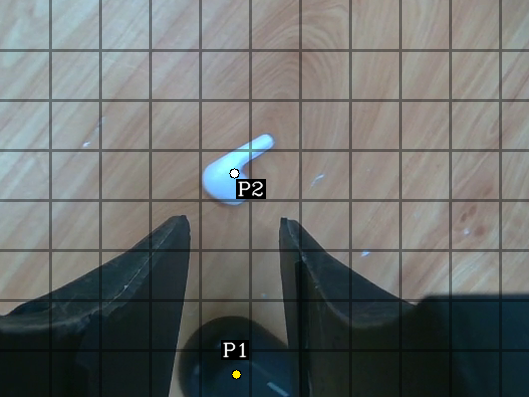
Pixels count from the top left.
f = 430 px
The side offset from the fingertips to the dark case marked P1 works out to 0.1 cm right.
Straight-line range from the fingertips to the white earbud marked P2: 2.6 cm.
